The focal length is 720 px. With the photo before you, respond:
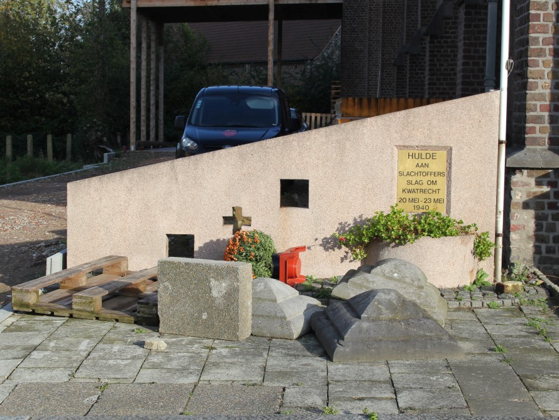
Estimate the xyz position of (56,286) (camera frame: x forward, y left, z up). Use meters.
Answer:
(8.40, 2.61, -0.89)

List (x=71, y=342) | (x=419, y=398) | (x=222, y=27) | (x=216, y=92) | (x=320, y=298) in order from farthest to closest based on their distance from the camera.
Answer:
(x=222, y=27)
(x=216, y=92)
(x=320, y=298)
(x=71, y=342)
(x=419, y=398)

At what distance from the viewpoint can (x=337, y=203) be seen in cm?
842

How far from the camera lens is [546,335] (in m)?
6.46

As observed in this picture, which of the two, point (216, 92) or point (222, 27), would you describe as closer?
point (216, 92)

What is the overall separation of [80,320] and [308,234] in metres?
2.87

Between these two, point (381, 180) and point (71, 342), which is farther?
point (381, 180)

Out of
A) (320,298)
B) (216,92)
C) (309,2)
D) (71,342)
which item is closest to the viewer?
(71,342)

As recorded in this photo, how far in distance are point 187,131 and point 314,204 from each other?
4562 millimetres

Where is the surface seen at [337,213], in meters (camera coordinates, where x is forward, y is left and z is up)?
(8.44, -0.69, -0.04)

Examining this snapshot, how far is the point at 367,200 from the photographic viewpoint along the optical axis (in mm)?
8378

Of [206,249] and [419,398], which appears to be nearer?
[419,398]

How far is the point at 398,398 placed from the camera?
489 centimetres

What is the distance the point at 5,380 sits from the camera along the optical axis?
5263 mm

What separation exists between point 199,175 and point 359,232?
6.59 feet

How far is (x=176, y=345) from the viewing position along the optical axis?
6161 mm

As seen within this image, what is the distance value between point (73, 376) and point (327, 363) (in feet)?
6.40

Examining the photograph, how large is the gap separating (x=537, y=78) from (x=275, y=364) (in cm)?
526

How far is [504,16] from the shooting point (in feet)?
26.8

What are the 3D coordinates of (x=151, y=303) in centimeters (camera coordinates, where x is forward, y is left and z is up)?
(682, 122, -89)

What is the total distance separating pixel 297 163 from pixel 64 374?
3944 millimetres

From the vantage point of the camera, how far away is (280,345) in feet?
20.4

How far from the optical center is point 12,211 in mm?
14437
